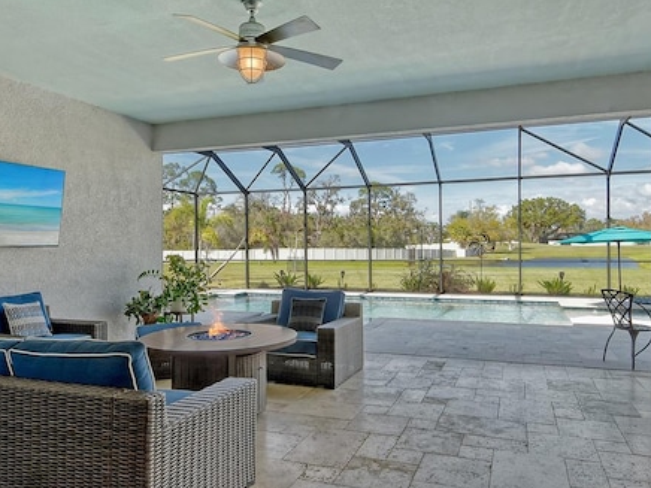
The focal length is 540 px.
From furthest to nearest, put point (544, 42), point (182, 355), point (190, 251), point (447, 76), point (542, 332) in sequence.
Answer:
point (190, 251), point (542, 332), point (447, 76), point (544, 42), point (182, 355)

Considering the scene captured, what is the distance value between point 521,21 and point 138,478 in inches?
149

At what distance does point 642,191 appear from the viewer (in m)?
9.76

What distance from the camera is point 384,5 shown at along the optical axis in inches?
143

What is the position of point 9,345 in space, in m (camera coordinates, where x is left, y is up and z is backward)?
(1.42, -0.46, -2.41)

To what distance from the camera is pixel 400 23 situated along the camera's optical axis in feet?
13.0

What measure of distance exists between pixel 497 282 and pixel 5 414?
9988 mm

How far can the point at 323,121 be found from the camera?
6.29 meters

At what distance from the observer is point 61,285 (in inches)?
223

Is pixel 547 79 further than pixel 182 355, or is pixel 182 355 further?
pixel 547 79

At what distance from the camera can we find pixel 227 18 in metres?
3.82

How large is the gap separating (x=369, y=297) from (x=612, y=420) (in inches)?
297

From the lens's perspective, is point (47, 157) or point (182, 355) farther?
point (47, 157)

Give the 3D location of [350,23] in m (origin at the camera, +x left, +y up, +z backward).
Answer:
(-0.17, 1.59, -3.93)

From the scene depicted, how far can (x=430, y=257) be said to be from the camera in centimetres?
1144

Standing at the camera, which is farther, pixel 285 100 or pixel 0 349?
pixel 285 100

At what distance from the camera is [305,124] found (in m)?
6.36

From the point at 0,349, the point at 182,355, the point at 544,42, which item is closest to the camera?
the point at 0,349

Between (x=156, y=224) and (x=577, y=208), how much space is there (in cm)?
773

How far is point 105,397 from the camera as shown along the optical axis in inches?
82.3

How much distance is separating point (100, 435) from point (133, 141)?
5360 mm

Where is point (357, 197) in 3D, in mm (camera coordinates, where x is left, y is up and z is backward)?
(-655, 961, -11306)

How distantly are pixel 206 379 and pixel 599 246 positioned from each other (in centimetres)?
949
